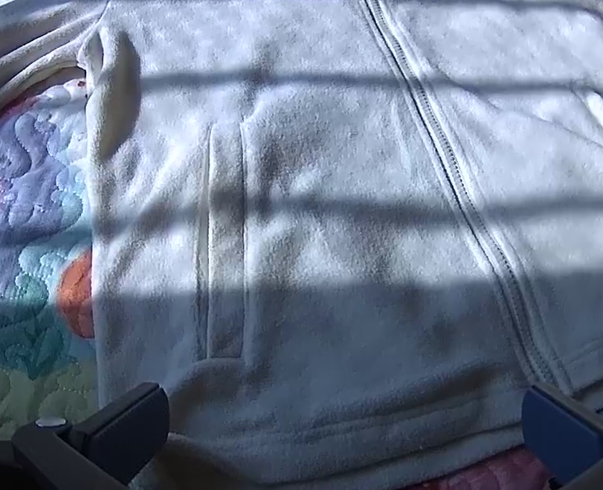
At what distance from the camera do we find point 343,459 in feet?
0.90

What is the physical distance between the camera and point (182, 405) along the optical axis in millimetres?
277

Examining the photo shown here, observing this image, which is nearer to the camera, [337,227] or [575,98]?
[337,227]

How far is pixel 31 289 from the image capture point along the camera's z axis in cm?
32.4

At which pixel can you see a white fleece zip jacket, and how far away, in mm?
[333,157], 366 mm

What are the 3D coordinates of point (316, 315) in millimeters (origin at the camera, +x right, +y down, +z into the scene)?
(8, 40, 311)

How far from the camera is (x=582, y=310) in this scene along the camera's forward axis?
12.40 inches

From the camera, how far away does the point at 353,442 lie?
0.28 m

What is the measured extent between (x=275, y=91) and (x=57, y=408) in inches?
10.09

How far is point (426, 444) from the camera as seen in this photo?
0.915 feet

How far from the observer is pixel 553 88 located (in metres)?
0.41

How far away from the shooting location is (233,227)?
325 millimetres

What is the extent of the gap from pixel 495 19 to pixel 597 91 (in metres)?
0.11

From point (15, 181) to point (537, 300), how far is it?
36.5 cm

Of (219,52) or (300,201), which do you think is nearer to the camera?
(300,201)

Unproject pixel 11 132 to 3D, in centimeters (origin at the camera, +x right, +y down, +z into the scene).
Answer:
(-22.4, -8.7, 38.0)

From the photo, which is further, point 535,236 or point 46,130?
point 46,130
